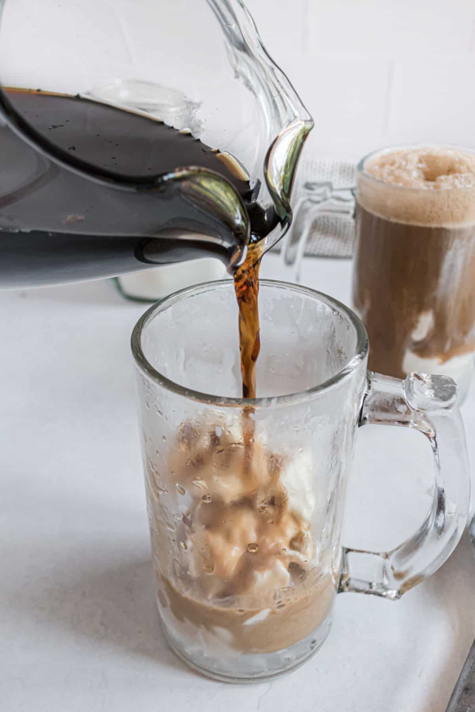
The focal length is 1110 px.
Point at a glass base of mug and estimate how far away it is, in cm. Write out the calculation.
Position in the image: (251, 661)
Endpoints: (181, 659), (320, 646)
Size in the image = sqrt((320 - 181)^2 + (659 - 646)^2) = 140 px
Real size ≈ 5.6 cm
Depth = focal length * real size / size in the image = 1110 * 5.6 / 140 = 44.4 cm
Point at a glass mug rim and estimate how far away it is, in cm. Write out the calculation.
Position in the image: (244, 403)
Endpoints: (132, 349), (367, 349)
Size in the image = 367 - 132 = 235 px
Real size ≈ 8.6 cm
Depth = focal length * real size / size in the image = 1110 * 8.6 / 235 = 40.6 cm
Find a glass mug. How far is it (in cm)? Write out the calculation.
Position in the image: (274, 474)
Endpoints: (271, 676), (274, 283)
Size in the image = sqrt((274 - 271)^2 + (676 - 283)^2) = 393 px
Real size ≈ 15.1 cm
Depth = focal length * real size / size in the image = 1110 * 15.1 / 393 = 42.6 cm
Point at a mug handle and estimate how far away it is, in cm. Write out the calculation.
Position in the image: (449, 484)
Endpoints: (396, 599), (430, 375)
Size in the image = sqrt((430 - 396)^2 + (599 - 375)^2) = 227 px
Real size ≈ 8.8 cm
Depth = focal length * real size / size in the image = 1110 * 8.8 / 227 = 43.0 cm
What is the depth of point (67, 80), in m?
0.434
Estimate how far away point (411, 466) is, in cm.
56.5
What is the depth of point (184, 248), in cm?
41.8
